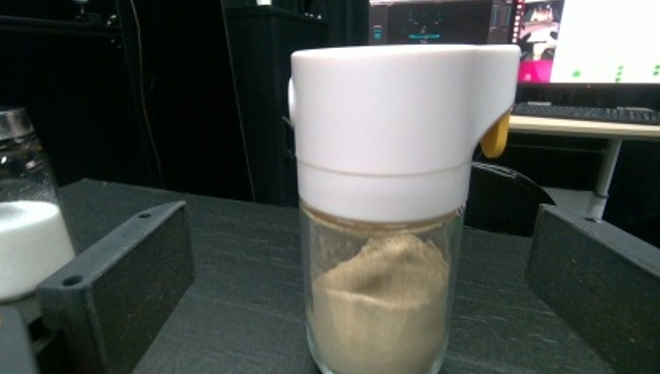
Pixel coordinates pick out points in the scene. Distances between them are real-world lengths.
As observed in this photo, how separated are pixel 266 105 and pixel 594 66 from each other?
150.9cm

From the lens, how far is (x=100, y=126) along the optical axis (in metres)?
1.240

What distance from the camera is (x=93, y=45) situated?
115.2 cm

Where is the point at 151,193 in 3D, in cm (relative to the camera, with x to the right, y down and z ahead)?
(-19.5, 0.7, 37.5)

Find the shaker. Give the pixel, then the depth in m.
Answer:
(18,212), 0.193 m

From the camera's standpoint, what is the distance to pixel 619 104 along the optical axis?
1560 mm

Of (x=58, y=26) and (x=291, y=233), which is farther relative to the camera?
(x=58, y=26)

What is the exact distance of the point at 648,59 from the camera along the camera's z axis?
1424mm

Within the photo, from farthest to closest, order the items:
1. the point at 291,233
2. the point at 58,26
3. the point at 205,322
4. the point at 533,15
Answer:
the point at 533,15 > the point at 58,26 > the point at 291,233 > the point at 205,322

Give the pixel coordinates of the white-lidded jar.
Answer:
[388,236]

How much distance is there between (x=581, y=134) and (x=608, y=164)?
43.0cm

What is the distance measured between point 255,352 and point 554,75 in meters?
1.921

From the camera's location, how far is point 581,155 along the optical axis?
1658mm

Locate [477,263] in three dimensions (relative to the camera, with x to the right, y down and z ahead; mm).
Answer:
(108, 56, 252)

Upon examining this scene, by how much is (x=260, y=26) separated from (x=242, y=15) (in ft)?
0.315

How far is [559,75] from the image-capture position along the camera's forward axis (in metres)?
1.618

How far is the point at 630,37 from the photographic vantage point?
1.438 metres

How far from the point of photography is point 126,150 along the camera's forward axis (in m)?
1.333

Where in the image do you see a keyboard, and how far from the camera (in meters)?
(587, 115), 1.338 meters
